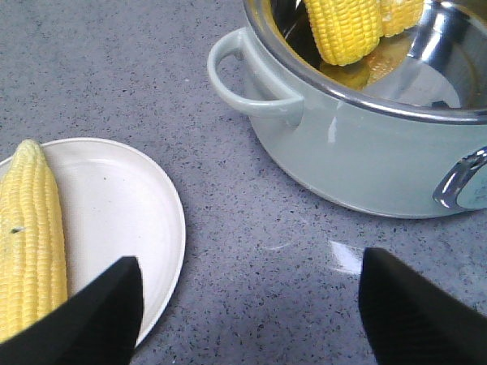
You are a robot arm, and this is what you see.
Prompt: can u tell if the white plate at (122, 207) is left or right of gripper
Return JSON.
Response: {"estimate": "left"}

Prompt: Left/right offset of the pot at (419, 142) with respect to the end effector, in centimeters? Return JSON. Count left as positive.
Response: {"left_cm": -9.3}

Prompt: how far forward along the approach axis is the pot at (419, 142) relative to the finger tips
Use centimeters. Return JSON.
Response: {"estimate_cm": 10.7}

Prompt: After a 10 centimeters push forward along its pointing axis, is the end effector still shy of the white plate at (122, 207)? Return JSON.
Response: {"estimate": true}

